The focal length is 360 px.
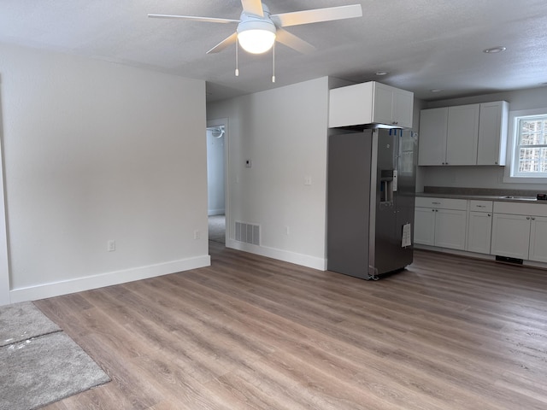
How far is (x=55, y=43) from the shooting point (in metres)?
3.29

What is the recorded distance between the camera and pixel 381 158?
413 cm

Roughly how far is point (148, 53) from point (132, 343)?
2668 mm

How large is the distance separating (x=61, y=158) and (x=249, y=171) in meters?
2.68

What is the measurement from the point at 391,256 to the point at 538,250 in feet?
6.90

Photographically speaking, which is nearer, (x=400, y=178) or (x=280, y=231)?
(x=400, y=178)

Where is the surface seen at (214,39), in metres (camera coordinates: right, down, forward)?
(-0.52, -1.45, 3.16)

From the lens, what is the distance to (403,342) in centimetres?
272

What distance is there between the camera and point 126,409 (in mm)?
1942

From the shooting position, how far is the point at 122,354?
8.29ft

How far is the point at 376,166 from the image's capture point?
13.5ft

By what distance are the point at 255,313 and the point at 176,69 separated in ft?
9.30

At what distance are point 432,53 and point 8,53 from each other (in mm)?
3994

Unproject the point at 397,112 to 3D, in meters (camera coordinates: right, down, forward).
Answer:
(1.53, -1.15, 4.46)

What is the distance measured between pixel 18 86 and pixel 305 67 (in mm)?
2867

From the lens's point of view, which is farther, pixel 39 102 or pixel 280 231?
pixel 280 231

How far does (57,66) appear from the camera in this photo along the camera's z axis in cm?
359

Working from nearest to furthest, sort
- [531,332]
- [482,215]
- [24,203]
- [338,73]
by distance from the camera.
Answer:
[531,332] → [24,203] → [338,73] → [482,215]

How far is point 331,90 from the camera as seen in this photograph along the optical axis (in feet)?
14.7

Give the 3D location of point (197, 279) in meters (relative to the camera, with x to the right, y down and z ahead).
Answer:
(-0.90, 0.89, 4.27)

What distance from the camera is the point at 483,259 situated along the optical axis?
5312mm

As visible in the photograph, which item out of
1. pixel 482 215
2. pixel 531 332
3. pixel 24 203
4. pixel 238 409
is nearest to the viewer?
pixel 238 409

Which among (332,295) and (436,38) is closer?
(436,38)
